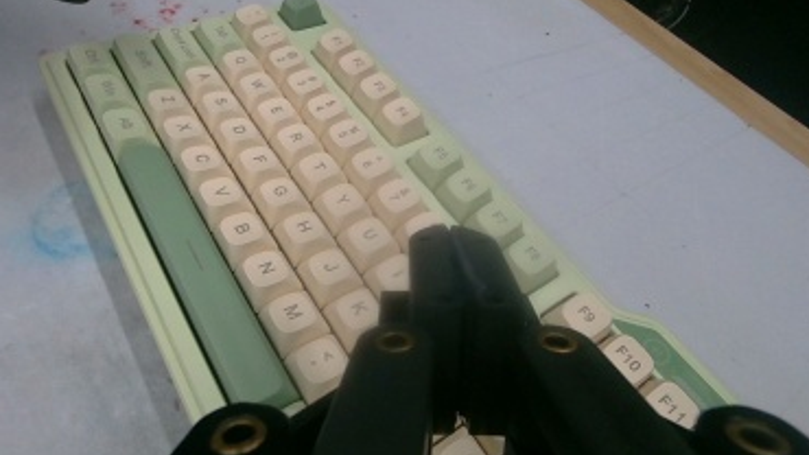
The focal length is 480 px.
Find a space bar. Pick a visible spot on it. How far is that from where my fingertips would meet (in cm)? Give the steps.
Where the fingertips would meet: at (447, 281), depth ≈ 11.2 cm
Space bar: at (202, 276), depth ≈ 15.5 cm
Forward = object depth - fingertip depth = 15.5 - 11.2 = 4.3 cm
Right of the fingertips ≈ -7.7 cm
Down from the fingertips ≈ 0.1 cm
Straight-line distance = sqrt(forward^2 + right^2 + down^2) = sqrt(4.3^2 + (-7.7)^2 + 0.1^2) = 8.8 cm
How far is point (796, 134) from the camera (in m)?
0.36
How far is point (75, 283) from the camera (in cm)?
17.4
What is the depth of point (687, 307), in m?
0.23
